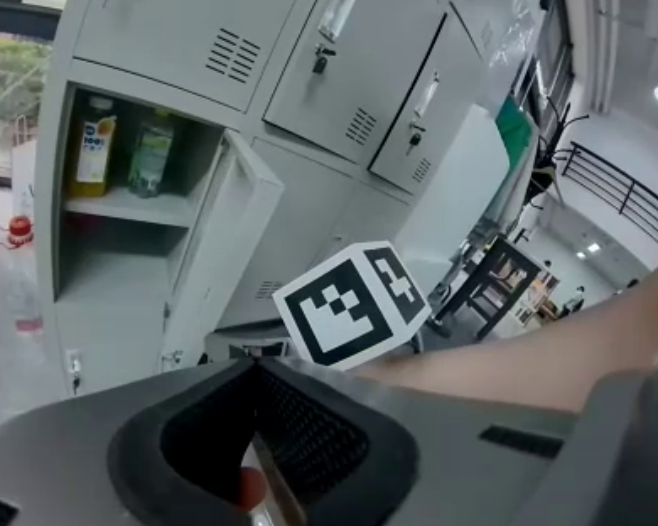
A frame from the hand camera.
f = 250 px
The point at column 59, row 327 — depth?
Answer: 0.348 m
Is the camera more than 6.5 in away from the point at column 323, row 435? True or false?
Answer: false
